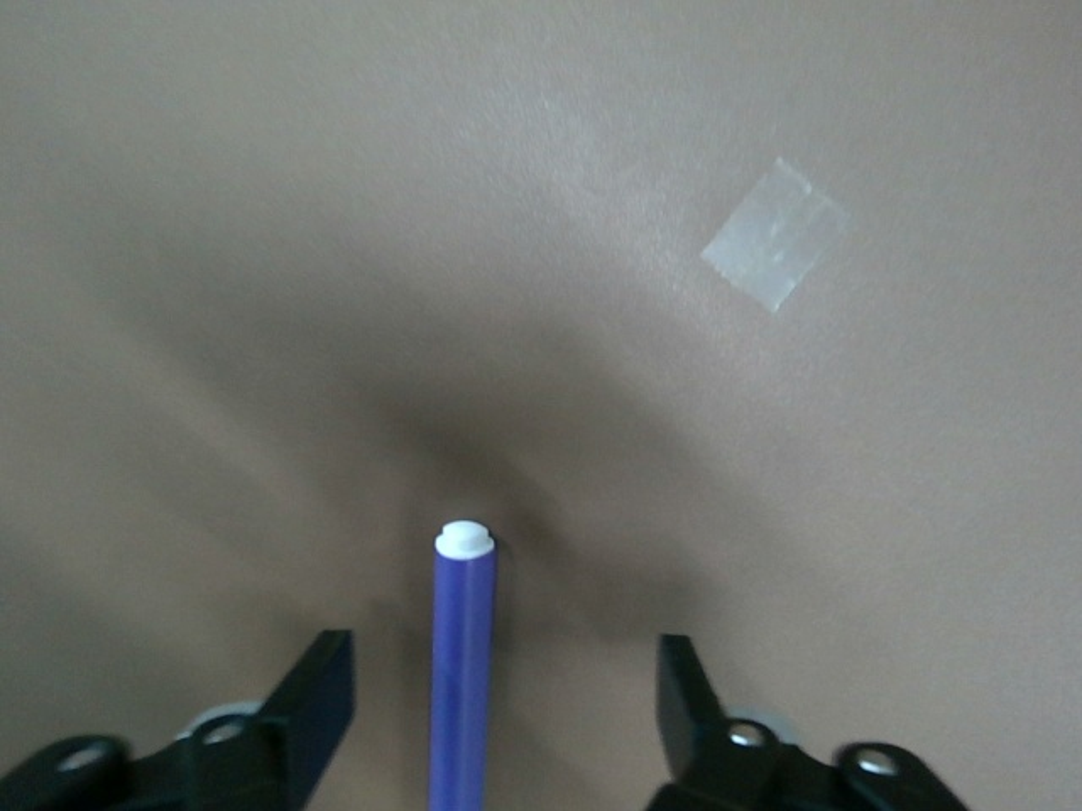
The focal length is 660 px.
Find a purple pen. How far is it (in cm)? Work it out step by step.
Position in the image: (460, 676)
Edge pixels: (432, 664), (490, 667)
Span in the image = √((490 - 432)² + (667 - 664)²) = 58 px
Real span ≈ 1.5 cm
Distance = focal length · real span / span in the image = 660 · 1.5 / 58 = 17.1 cm
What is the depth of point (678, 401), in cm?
16.7
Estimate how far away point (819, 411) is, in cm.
16.7
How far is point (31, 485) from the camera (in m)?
0.177
